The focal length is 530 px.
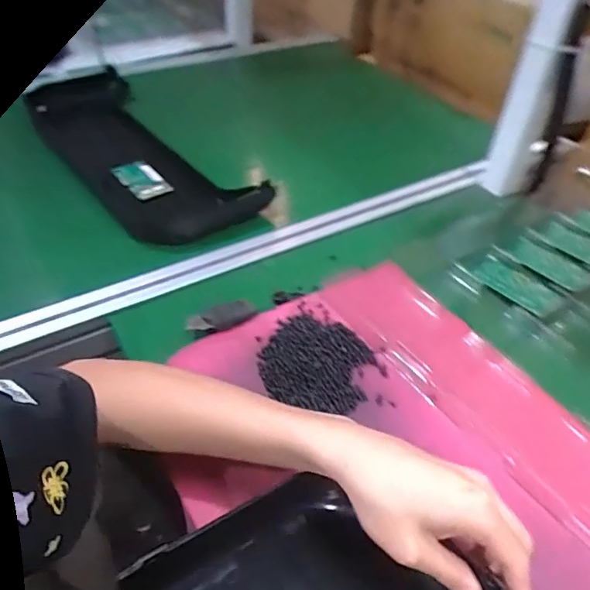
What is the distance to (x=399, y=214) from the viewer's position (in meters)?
0.721

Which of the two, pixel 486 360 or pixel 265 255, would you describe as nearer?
pixel 486 360

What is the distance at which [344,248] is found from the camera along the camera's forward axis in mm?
665

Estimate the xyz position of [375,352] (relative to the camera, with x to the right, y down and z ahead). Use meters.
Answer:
(0.080, 0.058, 0.527)

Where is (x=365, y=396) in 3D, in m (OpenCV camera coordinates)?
(0.066, 0.094, 0.489)

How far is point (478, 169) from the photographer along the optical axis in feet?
2.638

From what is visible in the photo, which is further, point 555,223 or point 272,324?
point 555,223

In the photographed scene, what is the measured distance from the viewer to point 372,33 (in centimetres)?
136.5

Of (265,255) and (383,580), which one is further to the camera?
(265,255)

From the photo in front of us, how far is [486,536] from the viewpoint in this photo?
304 mm

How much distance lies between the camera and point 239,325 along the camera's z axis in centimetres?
53.9

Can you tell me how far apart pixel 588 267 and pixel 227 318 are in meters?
0.437

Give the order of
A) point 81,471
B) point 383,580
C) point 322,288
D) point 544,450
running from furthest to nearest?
point 322,288 > point 544,450 > point 81,471 > point 383,580

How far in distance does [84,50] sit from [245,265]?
0.808 m

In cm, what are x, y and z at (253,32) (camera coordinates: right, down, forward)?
(-11.9, -75.2, 150.9)

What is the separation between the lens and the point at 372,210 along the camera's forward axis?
0.737 meters

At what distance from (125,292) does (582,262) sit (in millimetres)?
543

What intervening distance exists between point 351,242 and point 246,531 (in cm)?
41.5

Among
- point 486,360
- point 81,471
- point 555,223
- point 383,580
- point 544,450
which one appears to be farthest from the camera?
point 555,223

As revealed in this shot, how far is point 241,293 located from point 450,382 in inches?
9.59

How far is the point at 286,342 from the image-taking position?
0.512 meters

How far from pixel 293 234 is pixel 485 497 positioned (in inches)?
17.03

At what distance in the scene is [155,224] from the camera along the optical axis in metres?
0.668
